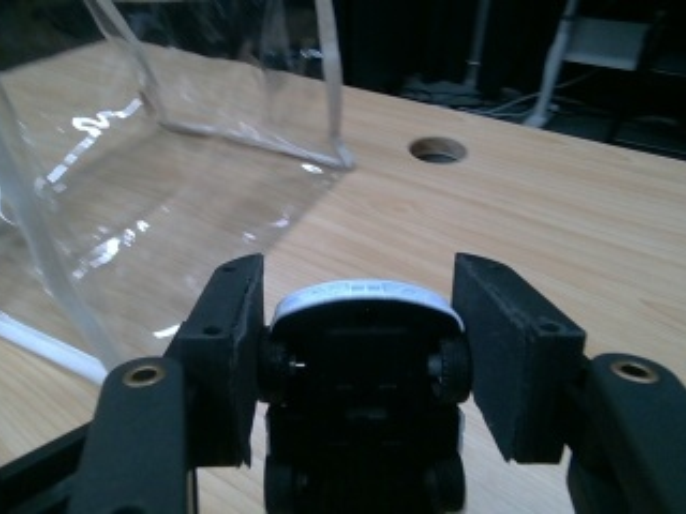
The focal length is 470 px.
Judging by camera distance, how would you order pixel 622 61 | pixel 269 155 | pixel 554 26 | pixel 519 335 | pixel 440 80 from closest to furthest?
1. pixel 519 335
2. pixel 269 155
3. pixel 622 61
4. pixel 554 26
5. pixel 440 80

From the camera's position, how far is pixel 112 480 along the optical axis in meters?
0.048

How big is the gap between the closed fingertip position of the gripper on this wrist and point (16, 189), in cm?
14.2

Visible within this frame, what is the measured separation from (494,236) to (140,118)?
352 mm

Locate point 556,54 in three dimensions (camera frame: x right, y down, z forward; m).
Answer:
(0.725, -0.691, 1.620)

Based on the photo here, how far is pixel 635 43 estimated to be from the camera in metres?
1.508

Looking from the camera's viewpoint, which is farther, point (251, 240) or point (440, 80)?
point (440, 80)

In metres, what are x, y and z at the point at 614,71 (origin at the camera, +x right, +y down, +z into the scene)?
(0.974, -0.668, 1.720)

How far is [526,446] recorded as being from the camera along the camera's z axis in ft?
0.250

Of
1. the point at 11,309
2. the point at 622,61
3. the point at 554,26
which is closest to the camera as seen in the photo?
the point at 11,309

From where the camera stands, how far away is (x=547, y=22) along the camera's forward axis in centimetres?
176.7

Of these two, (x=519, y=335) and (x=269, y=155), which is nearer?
(x=519, y=335)

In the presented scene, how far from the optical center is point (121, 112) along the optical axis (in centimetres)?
46.1

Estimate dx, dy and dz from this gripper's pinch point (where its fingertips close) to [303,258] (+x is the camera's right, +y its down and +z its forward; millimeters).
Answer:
(-29, -6, 186)

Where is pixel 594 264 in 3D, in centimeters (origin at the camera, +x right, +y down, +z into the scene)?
(15.5, 0.5, 29.4)

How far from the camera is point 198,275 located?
0.284 meters

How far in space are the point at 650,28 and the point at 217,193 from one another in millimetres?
1315

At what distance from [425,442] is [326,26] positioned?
0.288m

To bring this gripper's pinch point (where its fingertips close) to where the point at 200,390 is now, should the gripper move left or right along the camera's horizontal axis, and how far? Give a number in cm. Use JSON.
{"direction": "left", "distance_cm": 2.5}

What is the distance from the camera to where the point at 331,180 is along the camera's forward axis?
36.4cm

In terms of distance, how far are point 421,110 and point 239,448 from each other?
1.443 feet

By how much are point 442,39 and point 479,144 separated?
1.813 m

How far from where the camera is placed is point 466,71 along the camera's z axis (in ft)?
6.754

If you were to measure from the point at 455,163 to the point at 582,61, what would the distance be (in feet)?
5.062

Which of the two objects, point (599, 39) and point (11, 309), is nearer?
point (11, 309)

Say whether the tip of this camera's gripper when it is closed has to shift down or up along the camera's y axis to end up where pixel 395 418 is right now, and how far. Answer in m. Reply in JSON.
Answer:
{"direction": "down", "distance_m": 0.025}

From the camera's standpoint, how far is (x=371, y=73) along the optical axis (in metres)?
1.734
